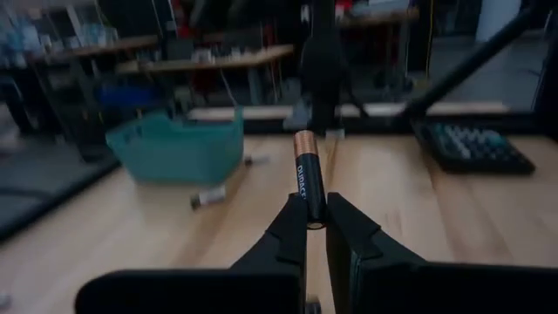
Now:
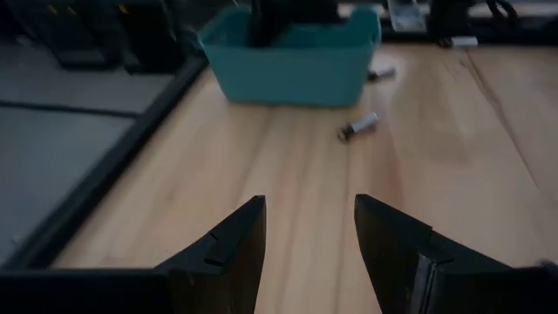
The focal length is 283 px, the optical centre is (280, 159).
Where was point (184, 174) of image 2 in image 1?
[63, 235]
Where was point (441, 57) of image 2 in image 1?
hidden
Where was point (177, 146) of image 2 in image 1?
[73, 215]
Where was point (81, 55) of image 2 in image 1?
[100, 150]
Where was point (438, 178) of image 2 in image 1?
[243, 237]
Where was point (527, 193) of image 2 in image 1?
hidden
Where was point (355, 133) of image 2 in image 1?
[200, 204]
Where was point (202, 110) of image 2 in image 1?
[110, 188]
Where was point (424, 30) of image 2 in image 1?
[305, 126]
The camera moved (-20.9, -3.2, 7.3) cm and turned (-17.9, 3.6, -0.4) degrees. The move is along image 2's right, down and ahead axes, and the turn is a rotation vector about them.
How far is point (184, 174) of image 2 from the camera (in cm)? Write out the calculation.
Match in image 1: (63, 235)
Lens distortion: small
Without the rotation = (63, 235) rotated by (17.9, -3.6, 0.4) degrees = (41, 145)
Parallax in x = 41 - 184 = -143 px
Pixels from centre = 41 - 280 = -239 px
Depth = (focal length × move right - pixels from centre × move ahead) / parallax = (283 × (-20.9) - (-239) × 7.3) / (-143) = (-5914.7 - (-1744.7)) / (-143) = -4170 / (-143) = 29.2 cm
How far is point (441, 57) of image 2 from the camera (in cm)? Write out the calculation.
Match in image 1: hidden, so can't triangulate
Estimated depth ≈ 41.2 cm
